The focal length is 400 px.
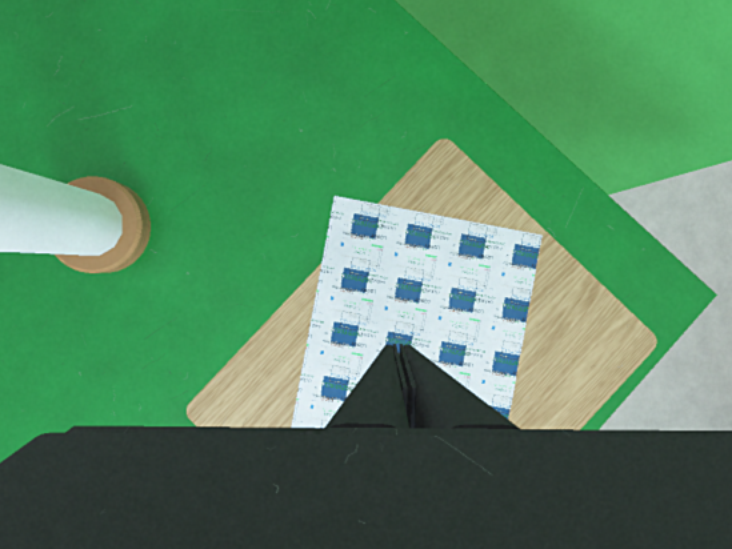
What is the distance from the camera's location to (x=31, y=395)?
37.8 cm

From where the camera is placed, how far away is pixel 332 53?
1.285 ft

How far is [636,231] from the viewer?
1.355 ft

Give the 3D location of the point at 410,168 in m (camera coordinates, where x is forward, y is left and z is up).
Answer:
(0.398, -0.042, 0.105)

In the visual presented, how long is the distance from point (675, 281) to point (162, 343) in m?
0.513

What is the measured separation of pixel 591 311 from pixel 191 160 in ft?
1.388

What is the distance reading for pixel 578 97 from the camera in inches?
27.42

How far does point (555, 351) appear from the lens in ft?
1.342

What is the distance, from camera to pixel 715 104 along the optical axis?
0.542m

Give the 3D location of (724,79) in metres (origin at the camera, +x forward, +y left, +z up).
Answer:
(0.508, -0.437, 0.240)

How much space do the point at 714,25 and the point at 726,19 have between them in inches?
0.53

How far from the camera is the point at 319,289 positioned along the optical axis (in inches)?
15.48

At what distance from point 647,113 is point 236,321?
0.669 m

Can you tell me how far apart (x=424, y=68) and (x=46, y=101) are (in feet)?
1.218

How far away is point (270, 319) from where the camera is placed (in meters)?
0.391

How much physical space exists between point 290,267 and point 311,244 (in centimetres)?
3.1

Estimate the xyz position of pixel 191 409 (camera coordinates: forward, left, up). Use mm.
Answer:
(387, 172, -132)

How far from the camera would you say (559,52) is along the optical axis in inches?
25.43
